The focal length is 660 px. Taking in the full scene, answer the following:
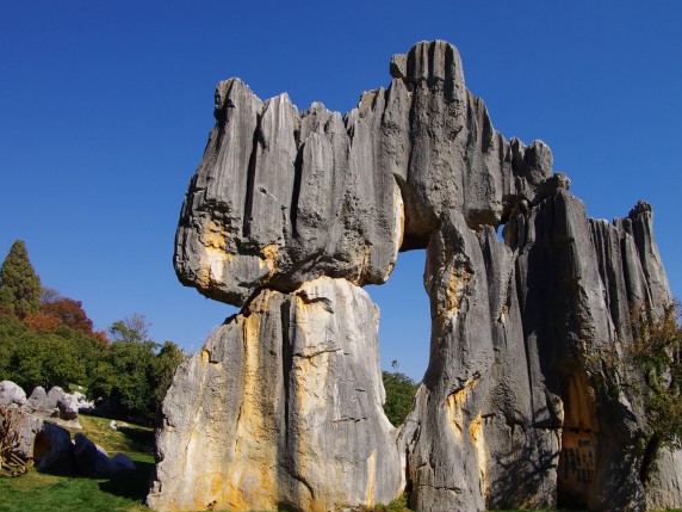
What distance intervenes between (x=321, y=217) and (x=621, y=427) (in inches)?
400

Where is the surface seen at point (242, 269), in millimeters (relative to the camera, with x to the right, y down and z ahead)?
(-2505, 327, 17019)

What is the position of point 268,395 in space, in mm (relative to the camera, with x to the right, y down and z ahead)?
(-1816, 3516, 16902)

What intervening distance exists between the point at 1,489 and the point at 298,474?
740 centimetres

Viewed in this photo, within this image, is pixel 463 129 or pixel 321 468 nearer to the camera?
pixel 321 468

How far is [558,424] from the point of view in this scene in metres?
19.6

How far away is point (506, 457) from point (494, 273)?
5418mm

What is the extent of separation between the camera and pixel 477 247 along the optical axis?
2037 centimetres

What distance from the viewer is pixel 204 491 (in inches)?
637

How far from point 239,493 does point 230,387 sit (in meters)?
2.55

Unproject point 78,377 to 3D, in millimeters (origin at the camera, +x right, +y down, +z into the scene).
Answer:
(-18040, 8328, 46270)

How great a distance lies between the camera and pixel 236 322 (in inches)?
692

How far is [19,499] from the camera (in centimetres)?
1567

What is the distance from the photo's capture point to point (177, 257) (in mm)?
16582

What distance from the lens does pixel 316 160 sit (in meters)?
18.0

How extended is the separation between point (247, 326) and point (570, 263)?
388 inches

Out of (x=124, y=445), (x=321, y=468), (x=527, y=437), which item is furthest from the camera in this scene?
(x=124, y=445)

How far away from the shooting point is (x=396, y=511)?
17.2 metres

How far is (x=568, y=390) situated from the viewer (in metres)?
19.9

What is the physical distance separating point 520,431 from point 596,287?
16.0 feet

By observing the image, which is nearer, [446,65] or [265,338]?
[265,338]

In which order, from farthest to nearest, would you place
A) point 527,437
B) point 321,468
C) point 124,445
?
1. point 124,445
2. point 527,437
3. point 321,468

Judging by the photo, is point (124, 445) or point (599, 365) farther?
point (124, 445)
